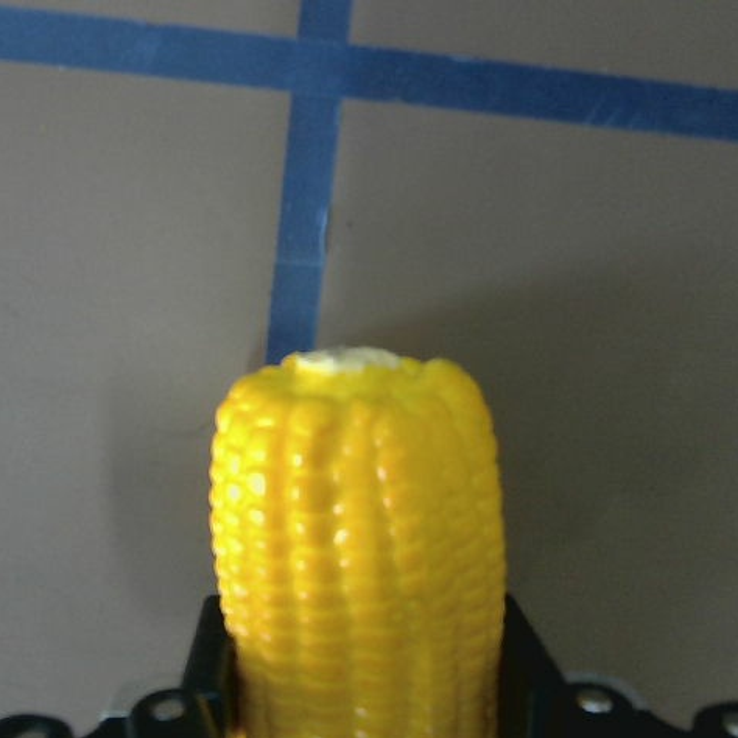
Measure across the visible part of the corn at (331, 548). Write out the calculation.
Actual size ≈ 4.9 cm
Edges: (214, 548), (502, 548)
Size in pixels = 502 − 214 = 288 px
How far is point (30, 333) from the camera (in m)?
0.147
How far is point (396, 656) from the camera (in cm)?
11.2
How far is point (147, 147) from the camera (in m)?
0.141
